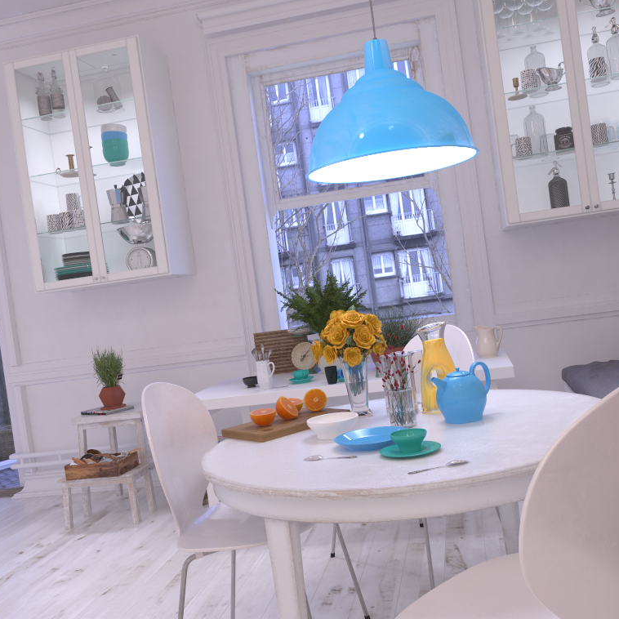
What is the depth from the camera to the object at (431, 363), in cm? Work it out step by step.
Edges: (432, 323), (437, 412)
True size across the view ~ 27.1 cm
Size in pixels = sqrt((437 - 432)**2 + (412 - 323)**2) = 89 px
Focal length ~ 720 px
Depth = focal length * true size / size in pixels = 720 * 27.1 / 89 = 219.2 cm
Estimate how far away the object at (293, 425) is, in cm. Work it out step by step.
Edges: (227, 437), (350, 411)
True size across the view ~ 39.3 cm
Size in pixels = sqrt((350 - 227)**2 + (437 - 411)**2) = 126 px
Depth = focal length * true size / size in pixels = 720 * 39.3 / 126 = 224.6 cm
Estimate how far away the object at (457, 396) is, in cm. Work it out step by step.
Edges: (473, 362), (473, 421)
True size across the view ~ 16.6 cm
Size in pixels = 421 - 362 = 59 px
Depth = focal length * true size / size in pixels = 720 * 16.6 / 59 = 202.6 cm
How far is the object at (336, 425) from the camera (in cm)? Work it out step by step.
Edges: (307, 425), (358, 416)
True size across the view ~ 14.6 cm
Size in pixels = sqrt((358 - 307)**2 + (425 - 416)**2) = 52 px
Depth = focal length * true size / size in pixels = 720 * 14.6 / 52 = 202.2 cm
